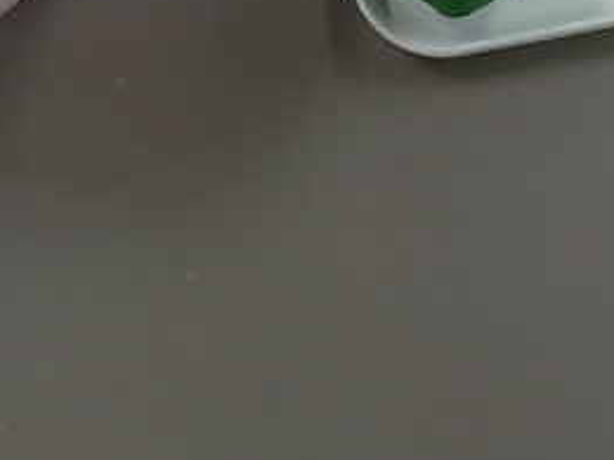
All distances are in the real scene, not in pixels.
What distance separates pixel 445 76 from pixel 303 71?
5.4cm

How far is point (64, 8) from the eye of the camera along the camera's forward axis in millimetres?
443

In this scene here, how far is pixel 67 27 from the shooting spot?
442mm

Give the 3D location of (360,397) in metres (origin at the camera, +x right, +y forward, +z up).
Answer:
(0.019, 0.397, -0.061)

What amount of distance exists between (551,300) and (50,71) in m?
0.212

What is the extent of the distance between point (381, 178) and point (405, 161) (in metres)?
0.011

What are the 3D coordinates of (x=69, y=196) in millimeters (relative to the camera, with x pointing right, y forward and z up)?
(-90, 429, 13)

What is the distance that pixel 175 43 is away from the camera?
1.421ft

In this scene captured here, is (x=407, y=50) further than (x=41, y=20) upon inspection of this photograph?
No

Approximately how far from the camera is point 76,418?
413 millimetres

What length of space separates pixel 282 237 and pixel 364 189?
0.117ft

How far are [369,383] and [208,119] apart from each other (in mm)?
118

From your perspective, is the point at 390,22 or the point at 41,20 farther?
the point at 41,20

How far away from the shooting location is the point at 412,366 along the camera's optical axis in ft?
1.300

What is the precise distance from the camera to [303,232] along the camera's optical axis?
0.412m

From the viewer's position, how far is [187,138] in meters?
0.425

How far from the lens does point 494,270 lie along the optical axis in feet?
1.305

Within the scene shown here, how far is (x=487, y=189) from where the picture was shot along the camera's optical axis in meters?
0.403

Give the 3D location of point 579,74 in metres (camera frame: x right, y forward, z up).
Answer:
(0.102, 0.406, 0.059)

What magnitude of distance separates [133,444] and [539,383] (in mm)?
149
